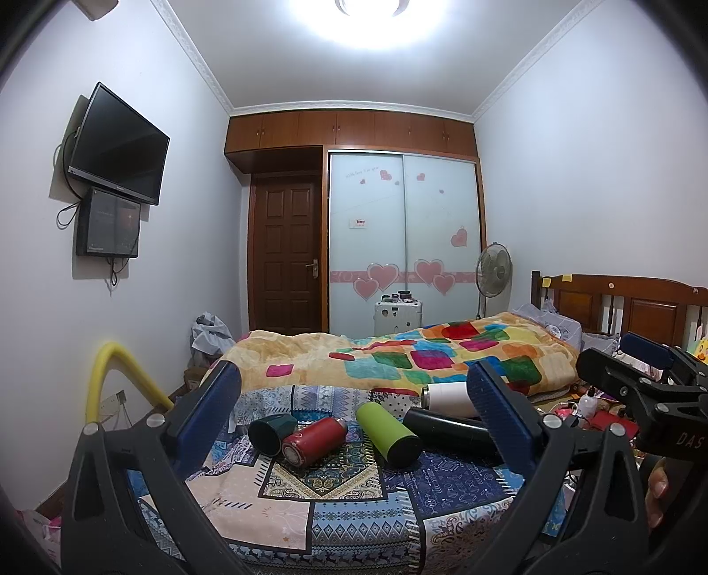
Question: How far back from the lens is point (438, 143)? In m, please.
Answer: 2.337 m

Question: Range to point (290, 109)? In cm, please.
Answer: 222.4 cm

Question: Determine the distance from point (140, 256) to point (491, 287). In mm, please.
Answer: 2378 mm

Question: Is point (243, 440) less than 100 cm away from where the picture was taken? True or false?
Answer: true

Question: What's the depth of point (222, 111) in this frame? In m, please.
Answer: 1.996 m

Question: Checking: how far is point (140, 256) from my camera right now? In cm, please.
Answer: 116.0 cm

